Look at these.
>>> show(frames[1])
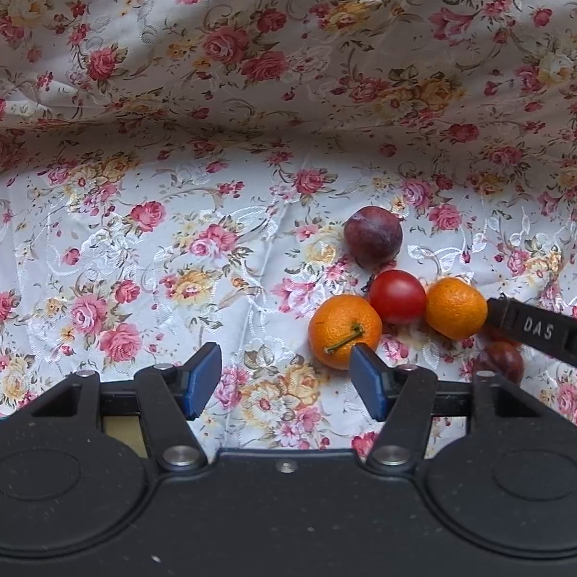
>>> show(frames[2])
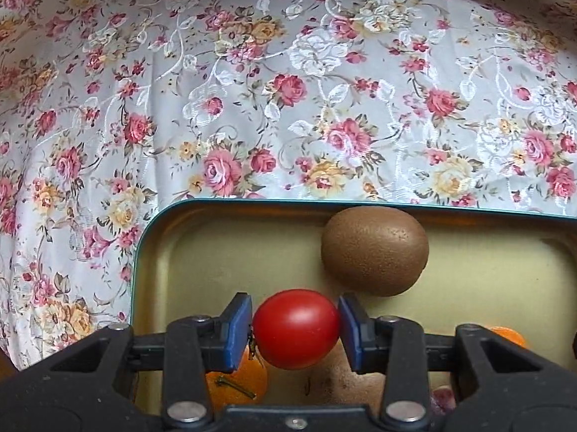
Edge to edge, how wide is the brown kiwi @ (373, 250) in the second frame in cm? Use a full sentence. Measured across, the brown kiwi @ (373, 250) in the second frame comes to 5.8 cm.
